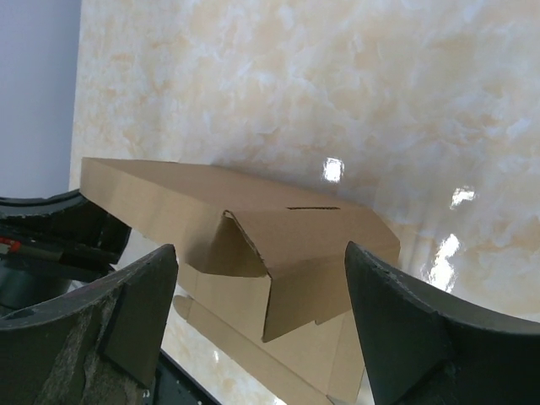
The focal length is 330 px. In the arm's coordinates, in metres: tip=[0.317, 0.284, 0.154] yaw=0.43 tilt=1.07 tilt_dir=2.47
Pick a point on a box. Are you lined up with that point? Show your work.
Box: at (278, 229)
Where the gripper would land if lowered straight down: (261, 250)
Error right in the image: about -0.004 m
Error up in the image: about 0.008 m
Image right, in the arm's axes = (cos(yaw), sin(yaw)) = (cos(0.43), sin(0.43)) = (0.909, 0.417)
Image up, in the arm's axes = (-sin(yaw), cos(yaw)) = (-0.417, 0.909)
Move = error right * image right + error up * image up = -0.004 * (0.909, 0.417) + 0.008 * (-0.417, 0.909) = (-0.007, 0.006) m
Target = tip + move = (0.317, 0.284) + (-0.007, 0.006) = (0.310, 0.290) m
Length of the move = sqrt((-0.007)^2 + 0.006^2) = 0.009 m
Lined up (within 0.02 m)? 0.009 < 0.02, so yes
